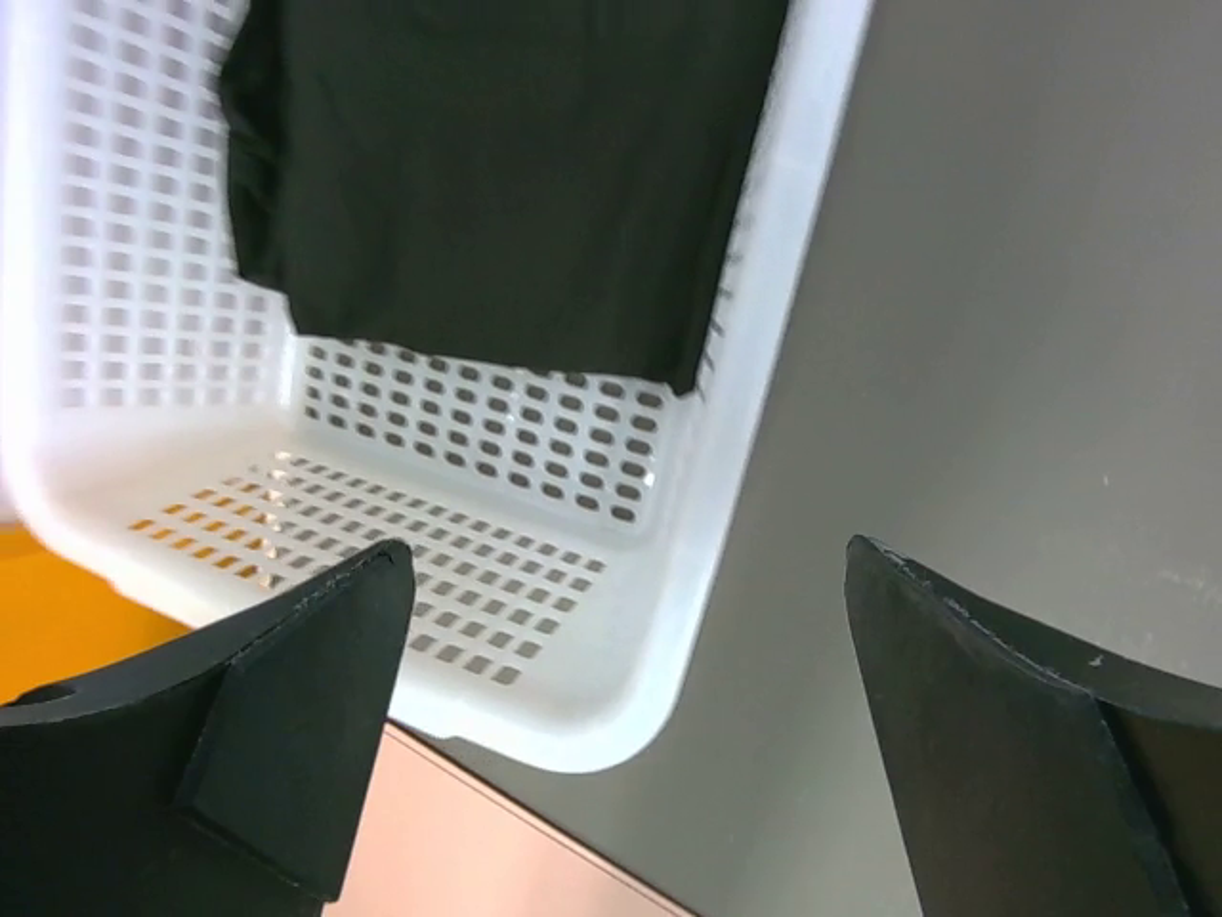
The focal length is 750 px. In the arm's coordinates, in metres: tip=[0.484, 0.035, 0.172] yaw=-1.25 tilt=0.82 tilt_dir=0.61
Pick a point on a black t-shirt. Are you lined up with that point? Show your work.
Black t-shirt: pixel (497, 172)
Going straight down, the gripper lands at: (679, 518)
Gap right in the picture ~ -0.086 m
Gap up in the picture ~ 0.113 m
Picture right, in the arm's axes = (cos(yaw), sin(yaw)) = (cos(-1.25), sin(-1.25)) = (0.315, -0.949)
Picture up, in the arm's axes = (-sin(yaw), cos(yaw)) = (0.949, 0.315)
Move = gap right * picture right + gap up * picture up = -0.086 * (0.315, -0.949) + 0.113 * (0.949, 0.315) = (0.080, 0.117) m
Goal = tip + move = (0.484, 0.035) + (0.080, 0.117) = (0.564, 0.152) m
Distance to move = sqrt(0.080**2 + 0.117**2) = 0.142 m
Lined up (within 0.02 m)? 0.142 >= 0.02, so no
